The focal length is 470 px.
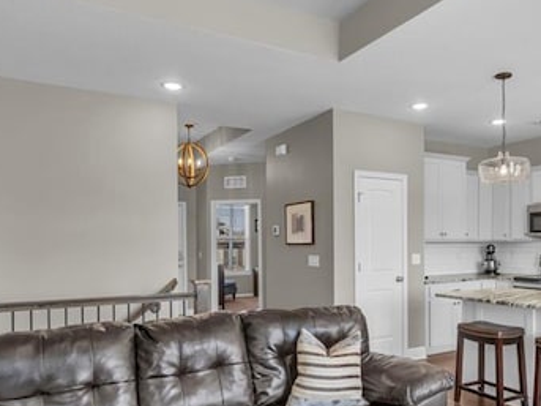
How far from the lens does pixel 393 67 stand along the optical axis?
3775mm

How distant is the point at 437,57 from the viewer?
354 centimetres

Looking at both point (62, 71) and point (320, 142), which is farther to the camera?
point (320, 142)

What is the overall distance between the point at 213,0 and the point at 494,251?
5308 millimetres

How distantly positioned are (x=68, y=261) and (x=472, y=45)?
12.2 feet

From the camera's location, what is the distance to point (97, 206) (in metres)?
4.54

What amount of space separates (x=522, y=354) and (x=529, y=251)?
3.22m

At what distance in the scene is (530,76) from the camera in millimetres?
3883

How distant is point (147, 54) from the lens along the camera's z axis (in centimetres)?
367

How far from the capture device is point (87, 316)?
4.39 metres

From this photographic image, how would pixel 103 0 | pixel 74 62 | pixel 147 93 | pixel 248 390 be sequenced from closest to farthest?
pixel 248 390 < pixel 103 0 < pixel 74 62 < pixel 147 93

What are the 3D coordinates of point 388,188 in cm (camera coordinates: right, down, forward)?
(134, -15, 524)

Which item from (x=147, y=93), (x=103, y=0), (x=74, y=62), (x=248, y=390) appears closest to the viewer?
(x=248, y=390)

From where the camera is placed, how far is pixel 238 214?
11.9m

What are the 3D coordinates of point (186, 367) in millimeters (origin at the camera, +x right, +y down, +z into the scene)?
(-428, 859, 2447)

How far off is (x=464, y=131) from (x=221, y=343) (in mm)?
4637

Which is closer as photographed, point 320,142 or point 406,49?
point 406,49

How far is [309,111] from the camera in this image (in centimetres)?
511

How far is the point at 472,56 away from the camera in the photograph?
11.4ft

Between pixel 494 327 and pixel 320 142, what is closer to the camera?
pixel 494 327

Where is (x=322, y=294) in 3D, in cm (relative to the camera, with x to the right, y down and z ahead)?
(57, 100, 500)

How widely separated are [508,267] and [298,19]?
15.9ft

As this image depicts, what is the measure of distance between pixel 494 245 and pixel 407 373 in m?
4.98
